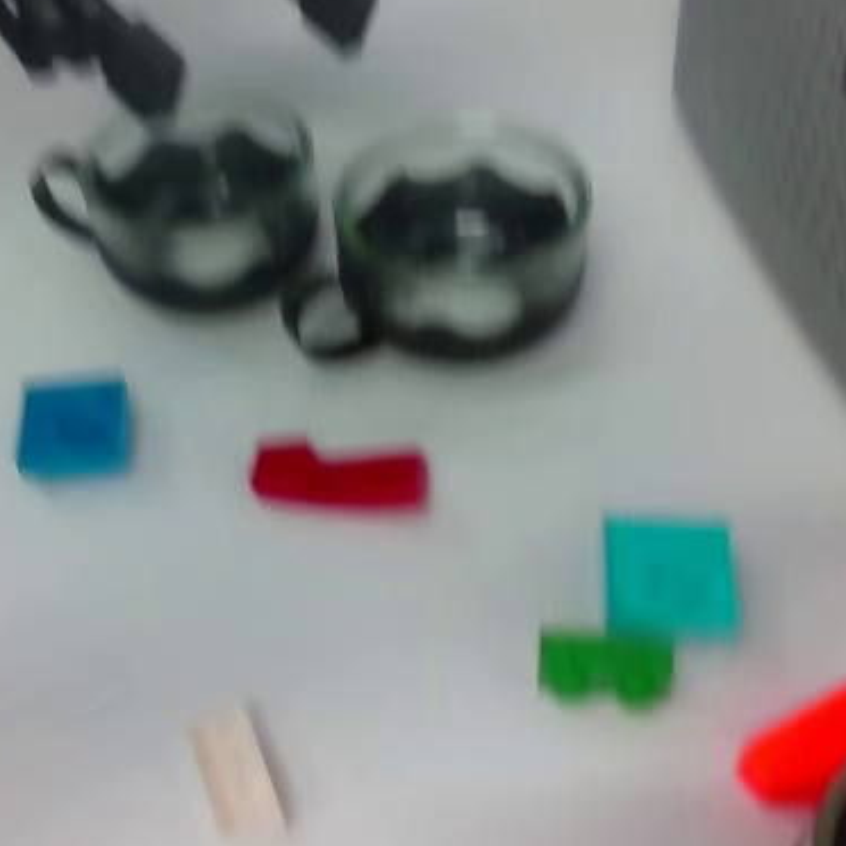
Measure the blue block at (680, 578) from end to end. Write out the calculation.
Actual size ≈ 3.2 cm
Endpoints: (608, 578), (733, 578)
Size in pixels = 733 - 608 = 125 px
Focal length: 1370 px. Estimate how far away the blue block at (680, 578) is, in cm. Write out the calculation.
Depth = focal length · actual size / size in pixels = 1370 · 3.2 / 125 = 35.1 cm
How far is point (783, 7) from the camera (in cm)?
38.2
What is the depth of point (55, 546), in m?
0.40
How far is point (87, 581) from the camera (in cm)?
39.4
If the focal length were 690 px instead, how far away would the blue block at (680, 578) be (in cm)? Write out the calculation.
Depth = focal length · actual size / size in pixels = 690 · 3.2 / 125 = 17.7 cm
